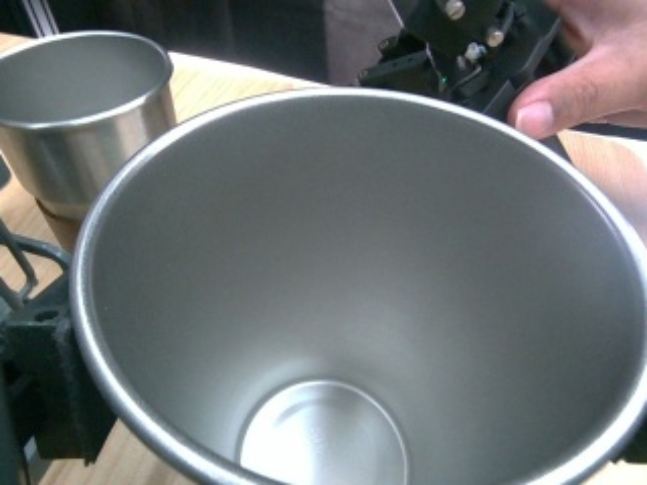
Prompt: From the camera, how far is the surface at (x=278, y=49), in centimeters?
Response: approximately 109.5 centimeters

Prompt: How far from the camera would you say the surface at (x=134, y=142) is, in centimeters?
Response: approximately 16.3 centimeters

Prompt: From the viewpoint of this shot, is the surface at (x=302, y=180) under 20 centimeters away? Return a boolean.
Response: true

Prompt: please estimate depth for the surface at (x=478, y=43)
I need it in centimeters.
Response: approximately 17.8 centimeters

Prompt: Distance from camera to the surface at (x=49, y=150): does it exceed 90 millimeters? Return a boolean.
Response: true

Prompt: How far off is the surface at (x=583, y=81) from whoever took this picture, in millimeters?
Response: approximately 170 millimeters

